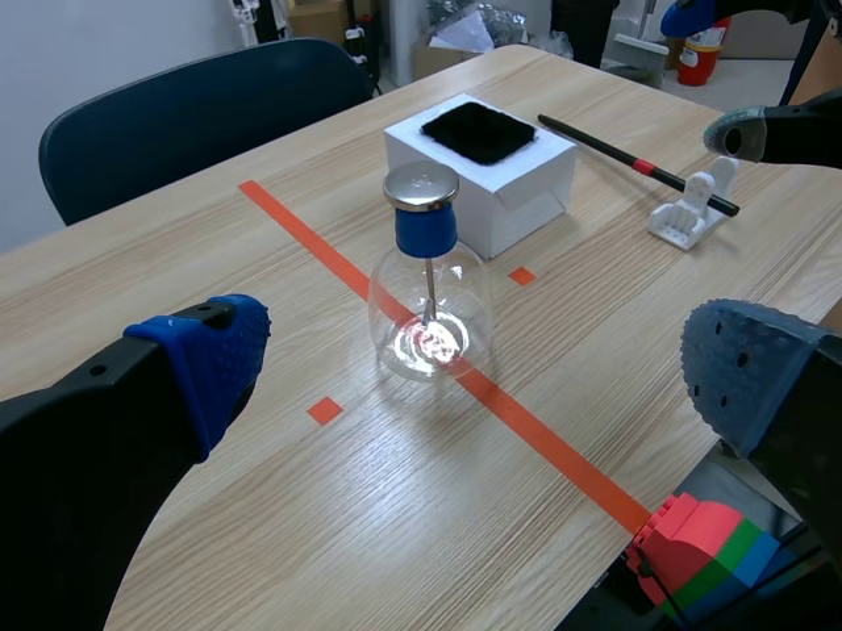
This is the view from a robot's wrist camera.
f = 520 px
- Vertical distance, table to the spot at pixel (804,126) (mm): 208
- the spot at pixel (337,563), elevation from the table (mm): 0
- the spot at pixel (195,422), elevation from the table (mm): 250
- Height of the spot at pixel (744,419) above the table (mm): 248
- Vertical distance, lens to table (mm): 331
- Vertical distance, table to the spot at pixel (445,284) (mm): 90
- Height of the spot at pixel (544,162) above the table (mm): 77
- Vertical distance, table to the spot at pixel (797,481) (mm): 250
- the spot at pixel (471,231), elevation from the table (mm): 22
